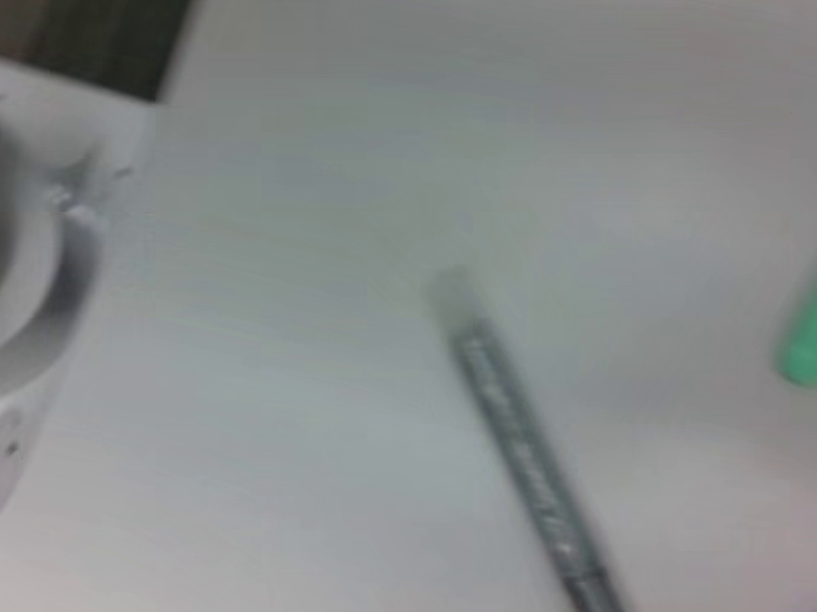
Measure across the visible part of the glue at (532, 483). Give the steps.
Actual size ≈ 1.5 cm
Edge pixels: (516, 492), (560, 470)
Apparent size = √((560 − 516)² + (492 − 470)²) = 49 px
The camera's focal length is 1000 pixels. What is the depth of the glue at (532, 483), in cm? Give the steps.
Distance from the camera = focal length × actual size / apparent size = 1000 × 1.5 / 49 = 30.6 cm
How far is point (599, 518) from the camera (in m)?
0.304
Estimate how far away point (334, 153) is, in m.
0.339
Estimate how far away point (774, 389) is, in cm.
31.1
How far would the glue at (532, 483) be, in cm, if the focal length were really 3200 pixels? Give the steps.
Distance from the camera = focal length × actual size / apparent size = 3200 × 1.5 / 49 = 98.0 cm
